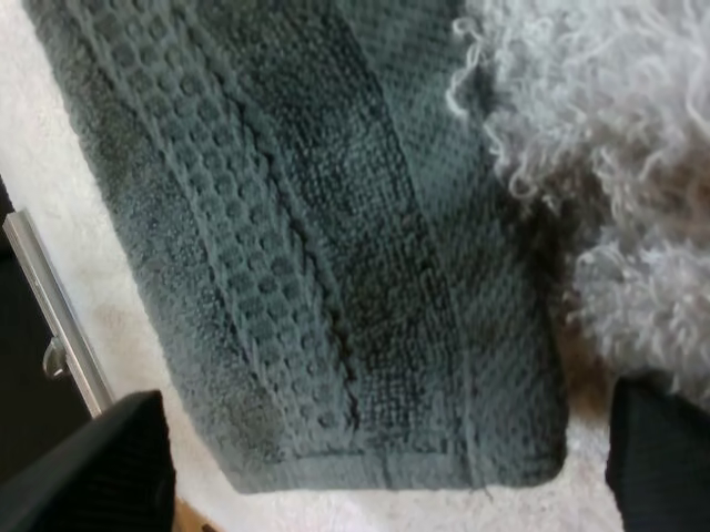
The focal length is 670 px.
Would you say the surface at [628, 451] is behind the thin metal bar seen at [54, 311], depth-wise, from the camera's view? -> No
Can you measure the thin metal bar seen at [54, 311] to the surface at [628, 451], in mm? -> Around 587 mm
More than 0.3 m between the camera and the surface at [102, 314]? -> Yes
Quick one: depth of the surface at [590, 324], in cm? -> Around 11.4 cm
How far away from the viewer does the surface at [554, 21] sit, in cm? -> Around 9.7 cm
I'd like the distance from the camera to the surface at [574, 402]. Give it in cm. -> Around 12.5 cm
